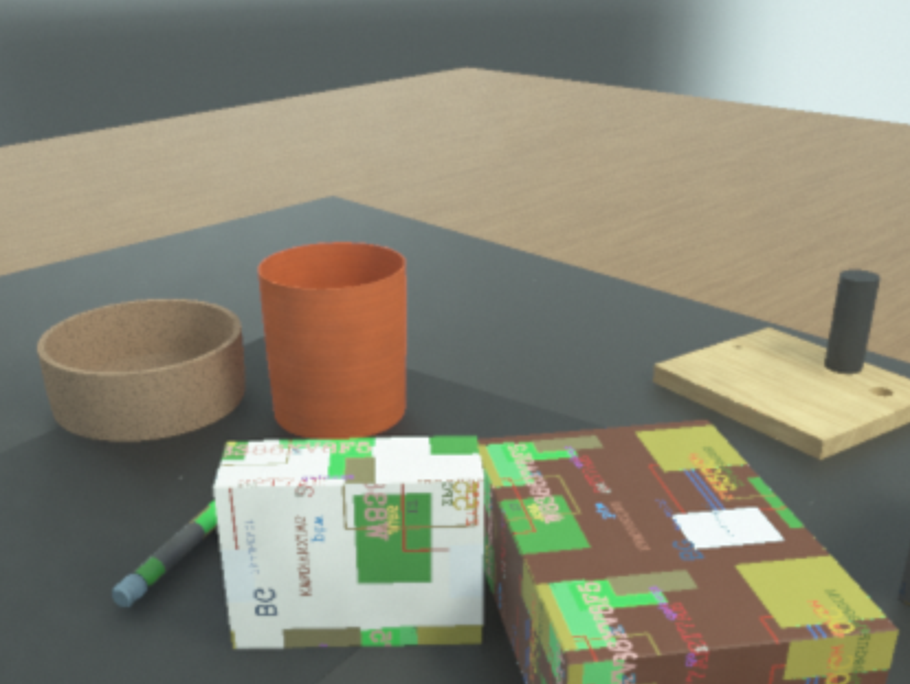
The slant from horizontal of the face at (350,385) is 88 deg.
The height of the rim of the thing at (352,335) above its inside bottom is 9.9 cm.
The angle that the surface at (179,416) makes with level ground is 86 deg.
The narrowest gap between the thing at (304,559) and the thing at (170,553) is 4.5 cm.
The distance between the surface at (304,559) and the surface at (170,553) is 10.6 cm.
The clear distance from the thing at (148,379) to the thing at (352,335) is 2.4 cm.
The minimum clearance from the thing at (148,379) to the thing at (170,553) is 8.1 cm.
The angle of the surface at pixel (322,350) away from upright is 1 deg.
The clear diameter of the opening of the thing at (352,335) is 9.0 cm.
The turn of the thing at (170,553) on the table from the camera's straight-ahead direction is 21 deg.
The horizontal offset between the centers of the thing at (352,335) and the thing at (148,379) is 13.6 cm.
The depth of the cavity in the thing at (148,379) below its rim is 4.1 cm.
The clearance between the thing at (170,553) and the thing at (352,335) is 4.8 cm.
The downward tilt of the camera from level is 23 deg.
